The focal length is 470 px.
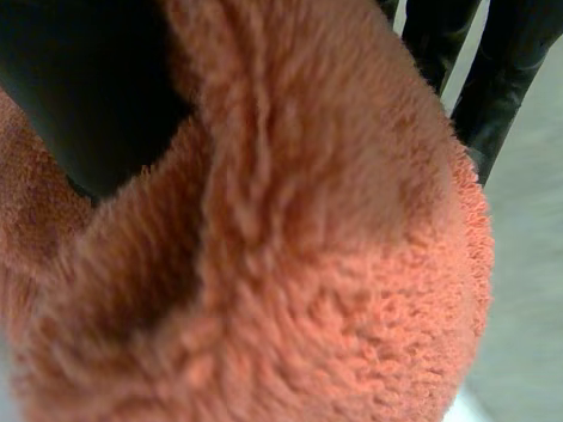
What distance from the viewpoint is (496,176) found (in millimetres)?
556

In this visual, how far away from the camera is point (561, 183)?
1.702 feet

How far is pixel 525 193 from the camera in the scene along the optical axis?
53.7 centimetres

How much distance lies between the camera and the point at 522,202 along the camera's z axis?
537 millimetres

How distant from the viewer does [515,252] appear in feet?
1.76
